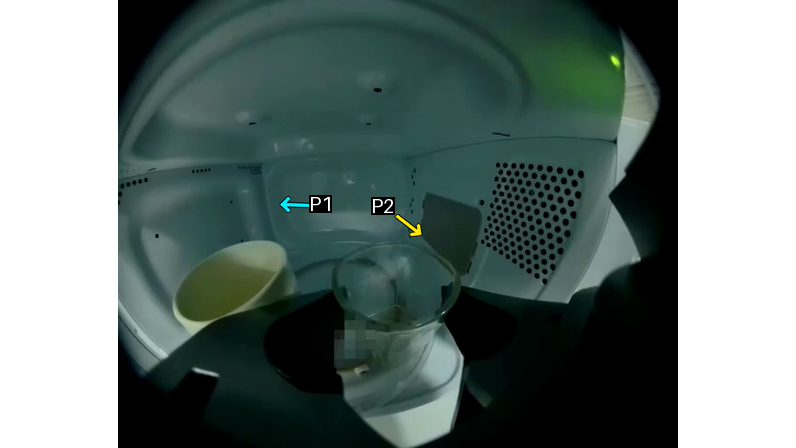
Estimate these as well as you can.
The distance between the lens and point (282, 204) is 19.5 cm.
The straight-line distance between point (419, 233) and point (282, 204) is 25.1 cm.
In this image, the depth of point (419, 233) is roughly 21.6 cm.
